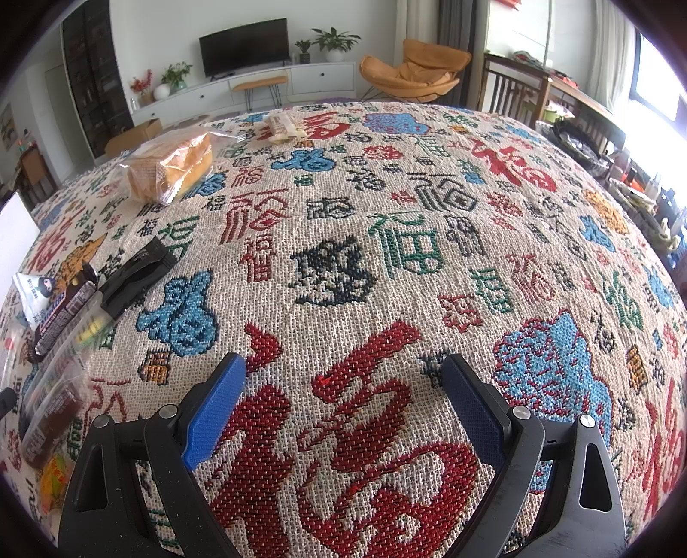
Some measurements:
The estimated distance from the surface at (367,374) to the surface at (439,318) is 47 millimetres.
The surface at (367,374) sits 112 millimetres from the camera.
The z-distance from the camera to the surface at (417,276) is 144 millimetres.
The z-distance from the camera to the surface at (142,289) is 135 millimetres.
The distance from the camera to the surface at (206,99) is 1859 millimetres.
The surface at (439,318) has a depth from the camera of 127 millimetres.
